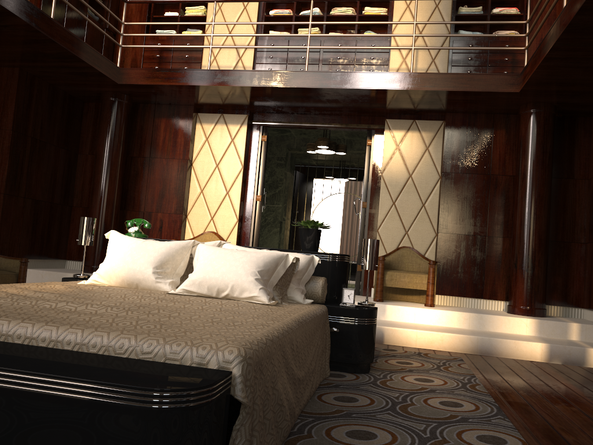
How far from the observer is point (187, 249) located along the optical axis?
268 cm

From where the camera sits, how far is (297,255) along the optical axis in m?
2.92

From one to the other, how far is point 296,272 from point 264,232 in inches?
171

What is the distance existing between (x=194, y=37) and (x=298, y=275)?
162 inches

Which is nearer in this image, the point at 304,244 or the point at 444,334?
the point at 304,244

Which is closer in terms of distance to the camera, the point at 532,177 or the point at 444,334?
the point at 444,334

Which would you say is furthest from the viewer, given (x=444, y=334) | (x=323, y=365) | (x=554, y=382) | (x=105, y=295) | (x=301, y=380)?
(x=444, y=334)

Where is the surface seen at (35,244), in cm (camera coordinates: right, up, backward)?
(-269, -23, -529)

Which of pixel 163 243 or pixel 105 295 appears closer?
pixel 105 295

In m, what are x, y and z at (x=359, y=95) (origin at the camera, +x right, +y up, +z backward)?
(0.60, 1.21, -4.90)

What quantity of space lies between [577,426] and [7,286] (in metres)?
2.53

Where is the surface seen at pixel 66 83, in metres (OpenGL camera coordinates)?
(-2.36, 1.43, -5.28)

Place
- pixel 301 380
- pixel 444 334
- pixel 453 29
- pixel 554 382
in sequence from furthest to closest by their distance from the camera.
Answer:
pixel 453 29, pixel 444 334, pixel 554 382, pixel 301 380

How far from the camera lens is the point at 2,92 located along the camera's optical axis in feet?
16.1

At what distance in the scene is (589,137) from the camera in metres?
4.92

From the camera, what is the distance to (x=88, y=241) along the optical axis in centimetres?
328

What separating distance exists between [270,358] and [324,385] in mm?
1137

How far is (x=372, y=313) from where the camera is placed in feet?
9.39

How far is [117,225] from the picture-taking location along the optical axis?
5518mm

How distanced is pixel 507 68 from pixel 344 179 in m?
2.73

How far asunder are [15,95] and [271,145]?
331cm

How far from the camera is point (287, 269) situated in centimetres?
271

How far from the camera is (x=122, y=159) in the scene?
5.53 metres
